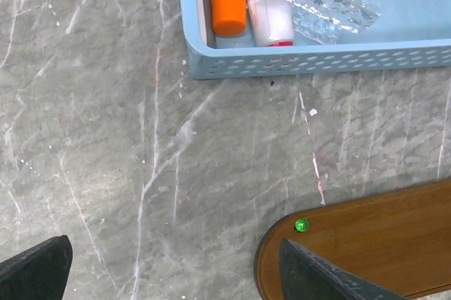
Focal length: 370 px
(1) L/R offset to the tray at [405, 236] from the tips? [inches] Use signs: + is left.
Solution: -8.0
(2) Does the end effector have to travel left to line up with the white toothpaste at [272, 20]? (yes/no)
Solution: No.
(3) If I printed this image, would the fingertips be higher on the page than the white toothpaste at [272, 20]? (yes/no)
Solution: No.
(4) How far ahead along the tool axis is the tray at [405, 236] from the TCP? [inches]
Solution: 4.2
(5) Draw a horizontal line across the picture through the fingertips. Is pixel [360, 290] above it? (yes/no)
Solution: No.
